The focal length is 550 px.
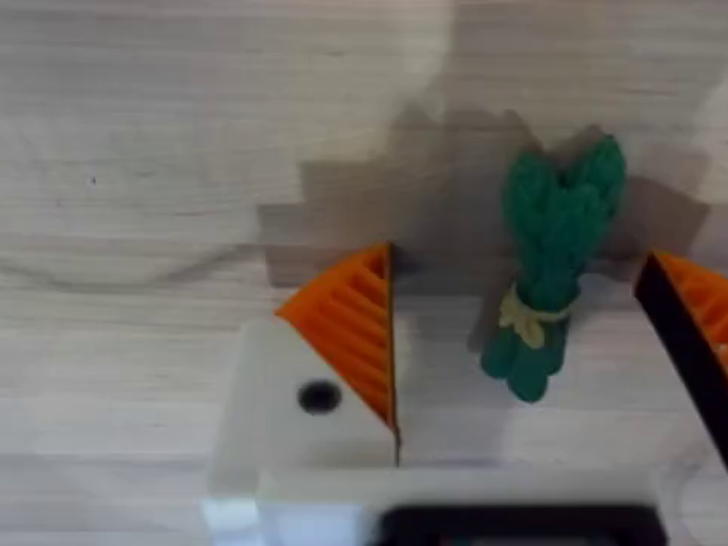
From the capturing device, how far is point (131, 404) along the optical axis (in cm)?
23.3

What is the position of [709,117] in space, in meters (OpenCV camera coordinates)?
(0.102, -0.046, 0.160)

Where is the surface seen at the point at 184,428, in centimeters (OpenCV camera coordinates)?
(-7.8, 6.7, 24.1)

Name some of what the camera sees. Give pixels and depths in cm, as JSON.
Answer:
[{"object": "vegetable", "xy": [551, 266], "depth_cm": 16.8}, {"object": "worktop", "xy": [129, 137], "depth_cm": 16.6}]

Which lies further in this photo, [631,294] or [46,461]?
[46,461]

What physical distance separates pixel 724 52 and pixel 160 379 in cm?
22.2

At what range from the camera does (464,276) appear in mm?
193

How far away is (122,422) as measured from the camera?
24.0 cm

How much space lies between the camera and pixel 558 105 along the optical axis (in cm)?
15.8

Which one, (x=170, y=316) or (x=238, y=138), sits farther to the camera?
(x=170, y=316)

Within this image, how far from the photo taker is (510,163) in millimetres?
168

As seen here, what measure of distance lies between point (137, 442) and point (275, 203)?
0.139 metres

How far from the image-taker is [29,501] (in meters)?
0.274

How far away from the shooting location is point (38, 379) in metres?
0.225

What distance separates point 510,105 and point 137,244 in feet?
0.419

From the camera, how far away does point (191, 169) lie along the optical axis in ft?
0.563

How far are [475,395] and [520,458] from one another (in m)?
0.050

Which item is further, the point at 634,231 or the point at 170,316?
the point at 170,316
